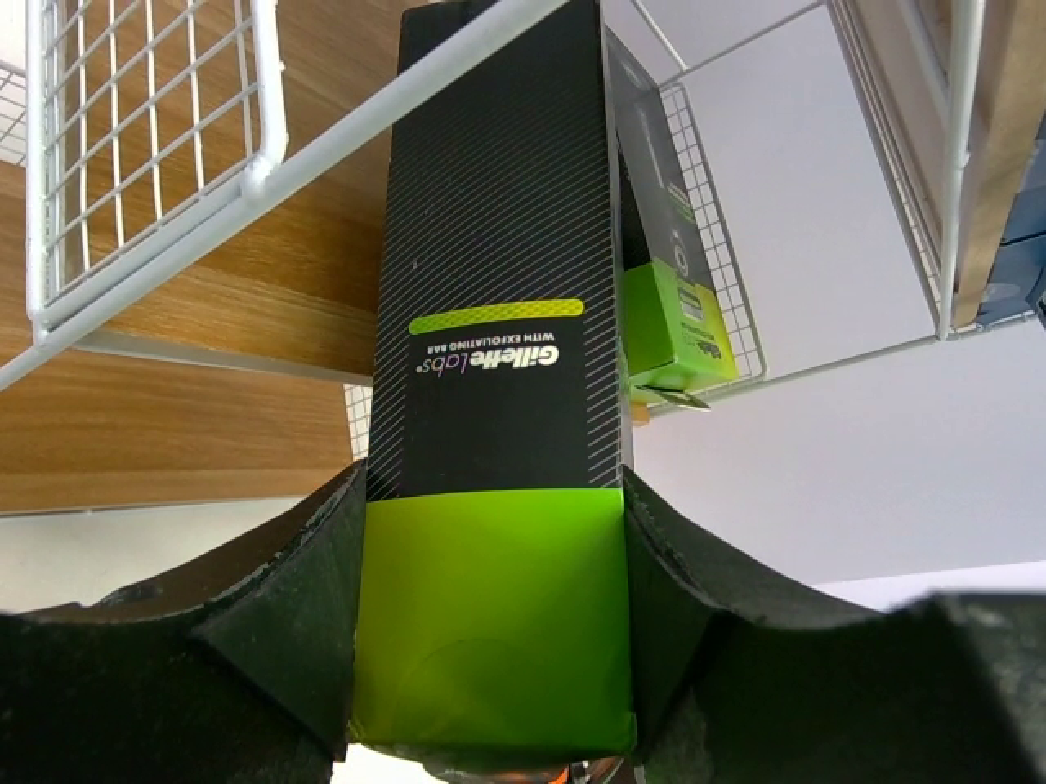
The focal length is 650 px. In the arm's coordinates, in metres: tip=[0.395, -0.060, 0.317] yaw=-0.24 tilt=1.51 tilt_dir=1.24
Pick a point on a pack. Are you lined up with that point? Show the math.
Pack: pixel (492, 376)
Going straight down, the gripper lands at: (355, 515)
Gap right in the picture: about -0.024 m, after correcting for the viewing angle (in raw pixels, the point is right of the landing spot)
Gap up in the picture: about 0.009 m
Picture right, in the arm's axes = (cos(yaw), sin(yaw)) = (cos(-0.24), sin(-0.24)) = (0.971, -0.238)
Picture up, in the arm's axes = (-sin(yaw), cos(yaw)) = (0.238, 0.971)
Move = gap right * picture right + gap up * picture up = -0.024 * (0.971, -0.238) + 0.009 * (0.238, 0.971) = (-0.021, 0.014) m
Target = tip + move = (0.395, -0.060) + (-0.021, 0.014) = (0.374, -0.046) m
Length of the move = sqrt((-0.021)^2 + 0.014^2) = 0.025 m
Lined up (within 0.02 m)? 0.025 >= 0.02, so no
